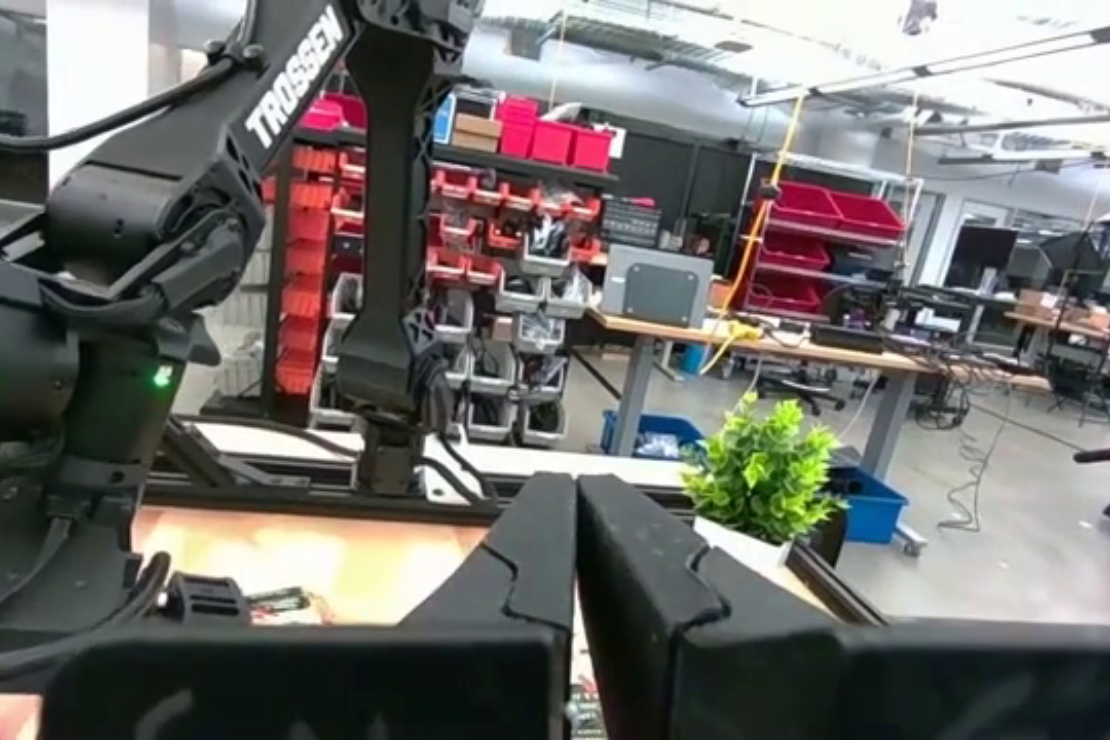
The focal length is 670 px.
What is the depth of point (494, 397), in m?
2.218
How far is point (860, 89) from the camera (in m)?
4.388
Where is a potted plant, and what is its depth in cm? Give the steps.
Pixel: (757, 473)
Edge pixels: (713, 436), (812, 525)
Size in pixels = sqrt((812 - 713)^2 + (525 - 436)^2) = 133 px
Real size: about 9.2 cm
Distance = focal length * real size / size in pixels = 670 * 9.2 / 133 = 46.3 cm
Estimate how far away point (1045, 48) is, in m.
3.919
